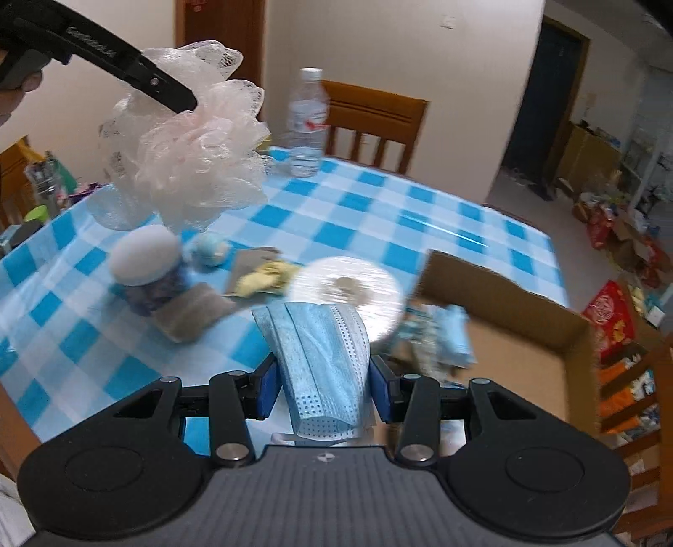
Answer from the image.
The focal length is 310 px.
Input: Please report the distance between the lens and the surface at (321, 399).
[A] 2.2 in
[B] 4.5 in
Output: B
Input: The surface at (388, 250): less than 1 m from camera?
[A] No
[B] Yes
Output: B
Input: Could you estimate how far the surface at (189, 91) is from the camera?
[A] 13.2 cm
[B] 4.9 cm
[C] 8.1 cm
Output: A
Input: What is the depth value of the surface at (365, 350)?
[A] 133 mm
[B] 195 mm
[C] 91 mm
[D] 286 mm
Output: A
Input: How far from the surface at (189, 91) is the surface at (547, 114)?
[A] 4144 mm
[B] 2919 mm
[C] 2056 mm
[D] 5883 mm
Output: A
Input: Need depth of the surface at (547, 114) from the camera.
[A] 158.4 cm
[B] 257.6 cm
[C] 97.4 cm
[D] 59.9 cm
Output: B
